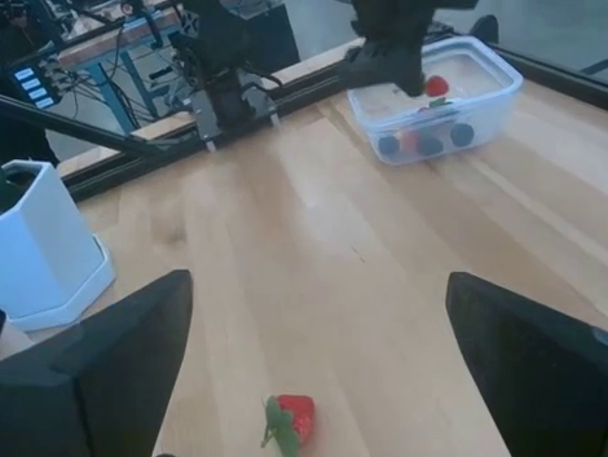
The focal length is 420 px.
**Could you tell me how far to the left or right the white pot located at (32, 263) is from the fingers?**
25.3 centimetres left.

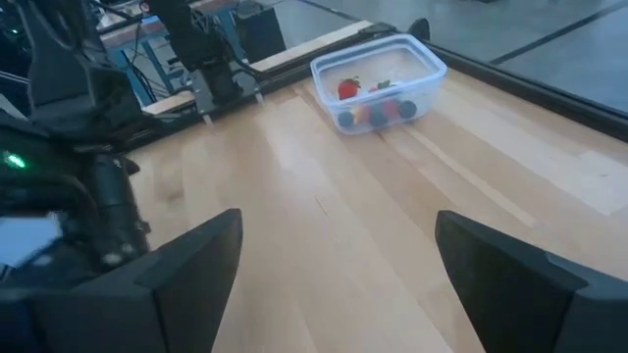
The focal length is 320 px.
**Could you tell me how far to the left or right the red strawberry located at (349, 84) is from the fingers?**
4.7 centimetres right.

